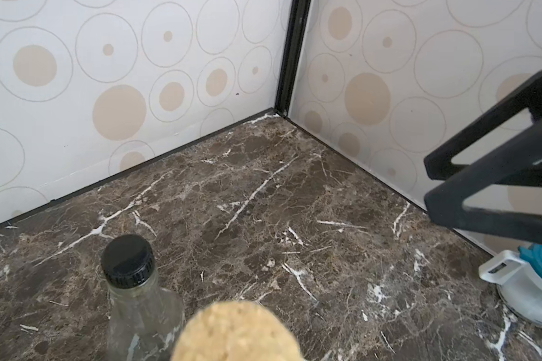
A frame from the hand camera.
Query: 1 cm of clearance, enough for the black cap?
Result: No.
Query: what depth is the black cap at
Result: About 17.6 cm.
